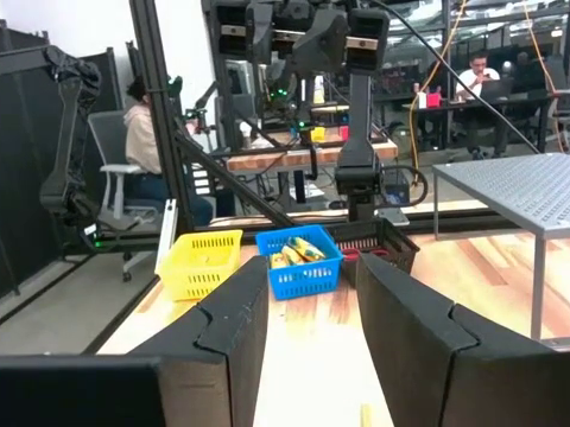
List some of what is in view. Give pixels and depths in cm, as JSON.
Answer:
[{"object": "blue bin", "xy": [304, 263], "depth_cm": 53.7}]

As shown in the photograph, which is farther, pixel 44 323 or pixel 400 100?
pixel 400 100

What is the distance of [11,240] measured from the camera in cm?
258.1

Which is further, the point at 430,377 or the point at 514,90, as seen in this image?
the point at 514,90

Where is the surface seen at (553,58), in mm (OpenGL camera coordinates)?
(2901, 1670, -4108)

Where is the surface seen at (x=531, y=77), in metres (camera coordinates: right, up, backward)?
(2.480, 1.368, -3.839)

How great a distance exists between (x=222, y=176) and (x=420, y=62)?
4.07 meters

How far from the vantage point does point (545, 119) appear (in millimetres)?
3870

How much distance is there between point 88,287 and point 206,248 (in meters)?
2.30

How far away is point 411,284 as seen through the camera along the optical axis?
3.32 inches

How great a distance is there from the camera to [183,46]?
3.06 meters

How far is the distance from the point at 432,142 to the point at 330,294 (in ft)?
12.53

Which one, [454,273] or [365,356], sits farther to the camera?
[454,273]

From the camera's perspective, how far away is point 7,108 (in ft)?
8.63

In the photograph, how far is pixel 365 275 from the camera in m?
0.10

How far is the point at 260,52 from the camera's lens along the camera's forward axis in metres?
0.36

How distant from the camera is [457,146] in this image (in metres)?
3.93

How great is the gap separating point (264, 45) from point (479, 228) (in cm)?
56.2
